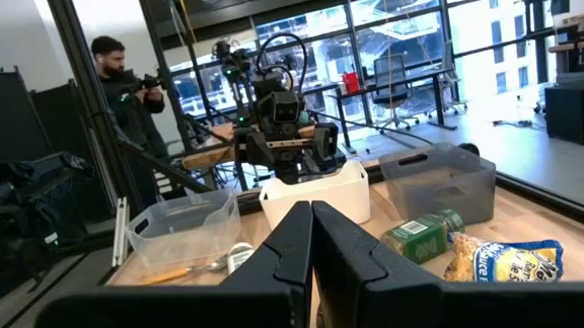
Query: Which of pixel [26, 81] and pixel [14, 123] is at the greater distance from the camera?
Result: pixel [26, 81]
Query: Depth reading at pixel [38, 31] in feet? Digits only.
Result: 11.6
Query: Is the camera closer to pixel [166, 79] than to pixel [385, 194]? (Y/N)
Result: N
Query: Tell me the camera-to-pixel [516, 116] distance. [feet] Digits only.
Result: 12.8
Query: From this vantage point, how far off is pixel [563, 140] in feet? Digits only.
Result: 10.0
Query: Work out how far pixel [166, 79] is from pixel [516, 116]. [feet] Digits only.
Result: 12.8
